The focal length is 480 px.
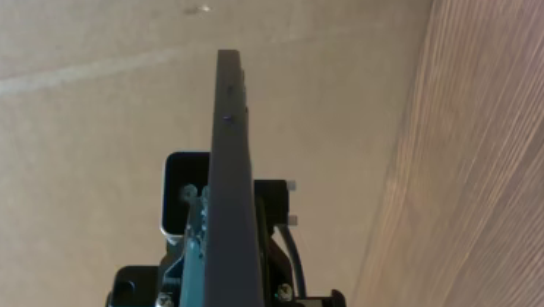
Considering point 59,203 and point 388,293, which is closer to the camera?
point 59,203

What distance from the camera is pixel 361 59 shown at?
50.7cm

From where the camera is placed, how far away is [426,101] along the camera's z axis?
20.87 inches

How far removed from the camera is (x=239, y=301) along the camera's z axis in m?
0.08

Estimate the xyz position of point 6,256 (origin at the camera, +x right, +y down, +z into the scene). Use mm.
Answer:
(-325, 126, 549)

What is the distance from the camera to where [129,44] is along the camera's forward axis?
1.367 ft

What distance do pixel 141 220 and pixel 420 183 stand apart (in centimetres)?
34.1

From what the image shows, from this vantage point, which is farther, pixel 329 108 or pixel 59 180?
pixel 329 108

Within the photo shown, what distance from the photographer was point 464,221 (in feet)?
1.68

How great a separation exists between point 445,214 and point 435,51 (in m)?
0.18

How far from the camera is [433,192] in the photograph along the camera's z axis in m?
0.55

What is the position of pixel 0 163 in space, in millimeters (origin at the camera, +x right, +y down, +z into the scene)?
(-274, 9, 459)

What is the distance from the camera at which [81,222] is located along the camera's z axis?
548 millimetres

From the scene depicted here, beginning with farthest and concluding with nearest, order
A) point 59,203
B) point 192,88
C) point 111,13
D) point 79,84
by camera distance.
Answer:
point 59,203, point 192,88, point 79,84, point 111,13

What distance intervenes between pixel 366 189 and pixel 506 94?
0.913 feet

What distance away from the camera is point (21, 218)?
0.52 metres

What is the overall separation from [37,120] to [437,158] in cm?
41.7

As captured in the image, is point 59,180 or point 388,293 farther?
point 388,293

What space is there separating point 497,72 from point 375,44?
12.5 cm

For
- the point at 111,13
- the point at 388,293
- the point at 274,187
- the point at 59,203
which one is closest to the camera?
the point at 274,187

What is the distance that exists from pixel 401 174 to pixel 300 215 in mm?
147

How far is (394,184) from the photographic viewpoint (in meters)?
0.65

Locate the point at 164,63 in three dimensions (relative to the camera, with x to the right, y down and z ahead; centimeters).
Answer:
(-10.0, -8.3, 44.0)
